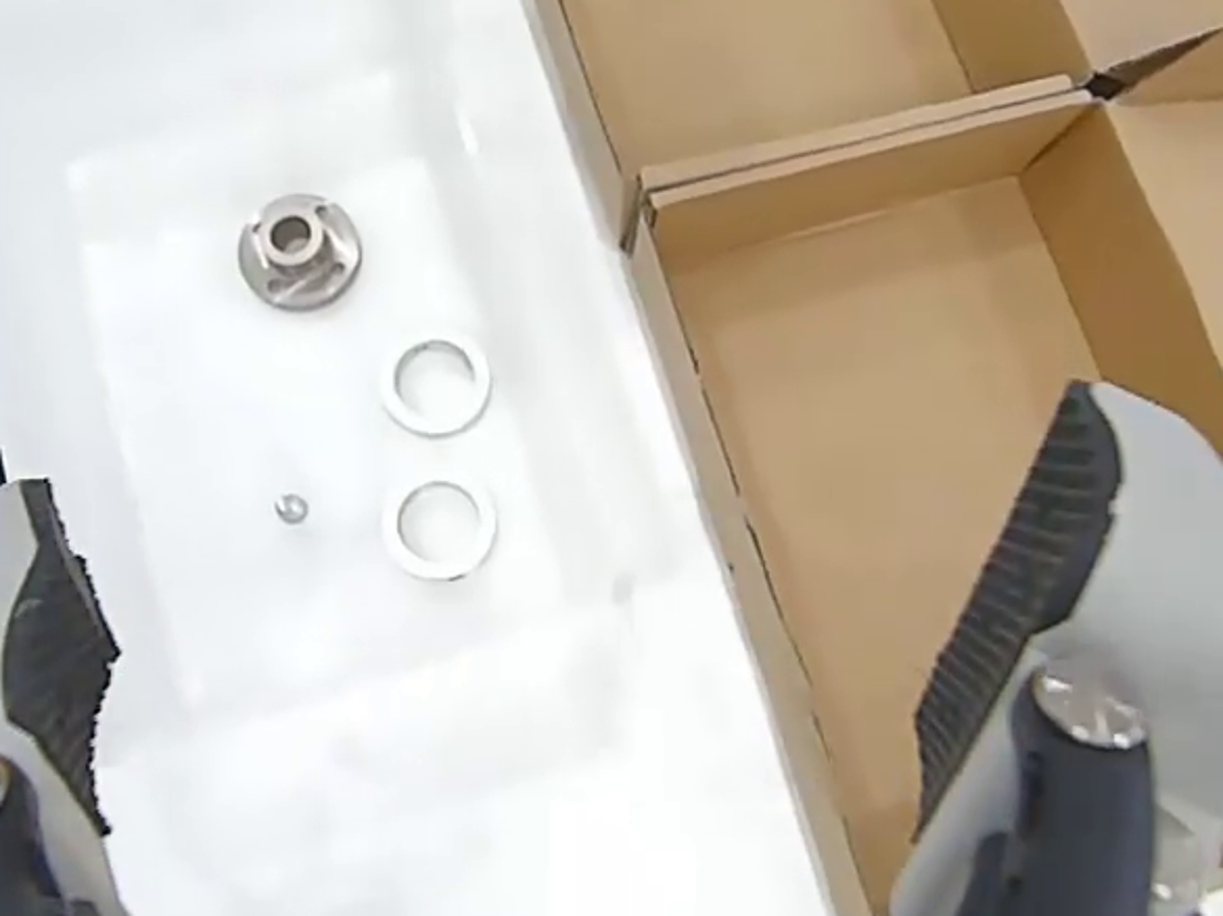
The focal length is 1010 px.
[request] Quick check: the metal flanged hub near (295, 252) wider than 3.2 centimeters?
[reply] Yep
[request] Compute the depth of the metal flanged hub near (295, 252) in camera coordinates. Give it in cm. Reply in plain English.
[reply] The estimated depth of the metal flanged hub near (295, 252) from the camera is 45.8 centimeters.
